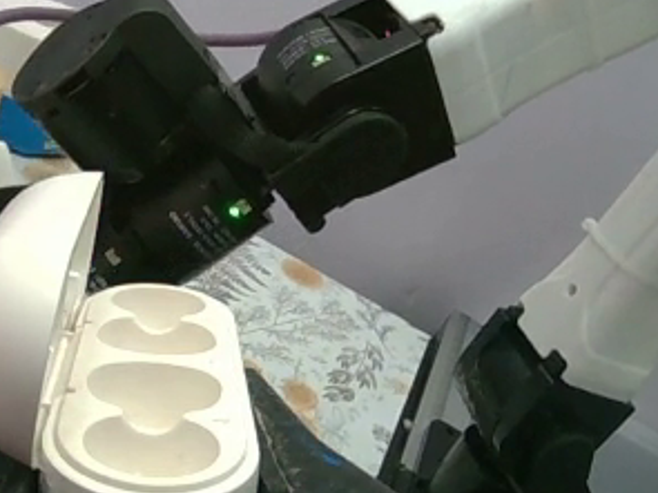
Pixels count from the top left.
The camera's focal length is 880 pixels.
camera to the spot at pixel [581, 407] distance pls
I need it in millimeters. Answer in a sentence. From the viewpoint of this photo, the spot at pixel [581, 407] is 493 mm away.
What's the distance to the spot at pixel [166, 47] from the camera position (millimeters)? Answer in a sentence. The camera is separated from the spot at pixel [166, 47] by 320 mm.
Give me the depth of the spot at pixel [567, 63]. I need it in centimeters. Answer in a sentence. The range from the camera to the spot at pixel [567, 63] is 37.5 cm.
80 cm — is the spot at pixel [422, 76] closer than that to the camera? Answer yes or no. yes
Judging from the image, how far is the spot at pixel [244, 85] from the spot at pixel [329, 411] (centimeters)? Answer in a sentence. Taking depth into account, the spot at pixel [244, 85] and the spot at pixel [329, 411] are 31.0 cm apart.
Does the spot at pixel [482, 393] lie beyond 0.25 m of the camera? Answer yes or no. yes
